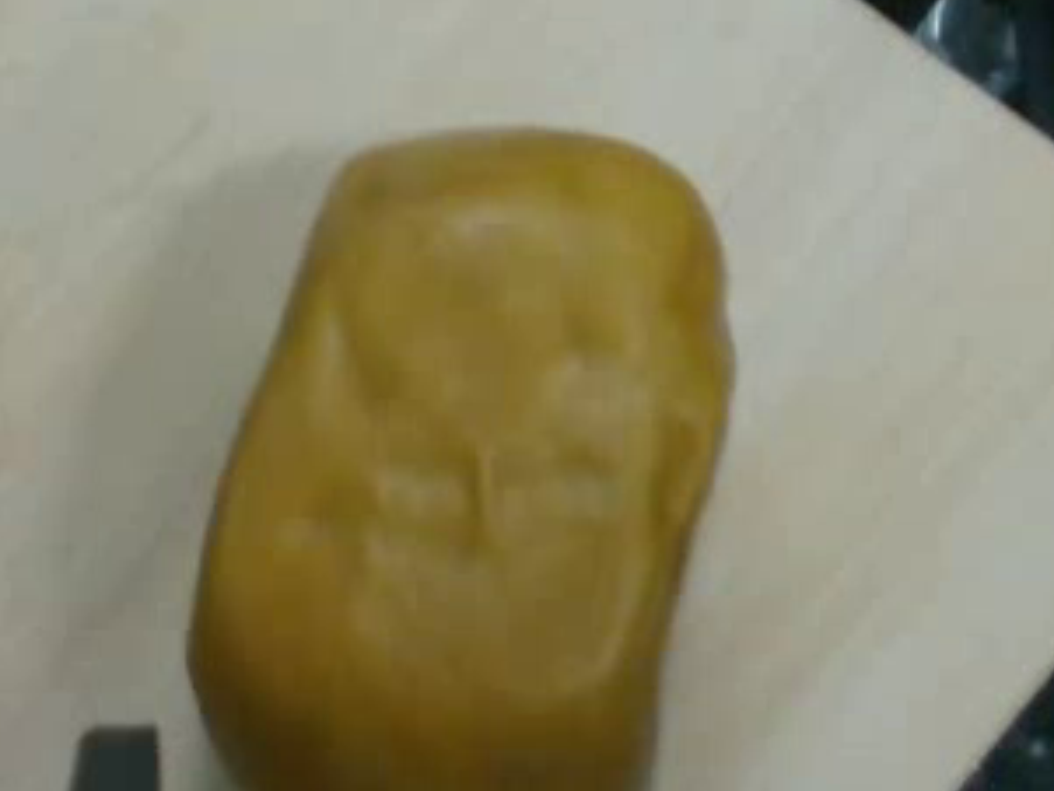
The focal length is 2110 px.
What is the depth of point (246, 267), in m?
0.28
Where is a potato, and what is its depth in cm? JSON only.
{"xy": [470, 463], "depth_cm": 22.9}
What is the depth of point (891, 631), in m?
0.27
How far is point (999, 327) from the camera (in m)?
0.28
